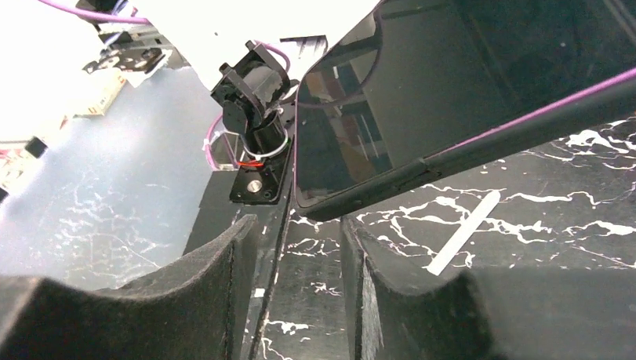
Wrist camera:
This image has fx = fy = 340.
Prompt: What's the additional depth of point (92, 57) compared with point (528, 43) in centimetres?
Response: 71.2 centimeters

Prompt: What's the additional depth of point (0, 157) compared with point (225, 144) in centimetres?
Response: 8.8 centimeters

Prompt: What's the additional depth of point (234, 104) compared with point (463, 163) in centimetres?
Response: 29.9 centimeters

Prompt: Depth to point (595, 142), please. Answer in centimetres.
Response: 40.5 centimeters

Prompt: how far is it point (92, 57) to point (0, 157)
Answer in centimetres.
Response: 30.9 centimeters

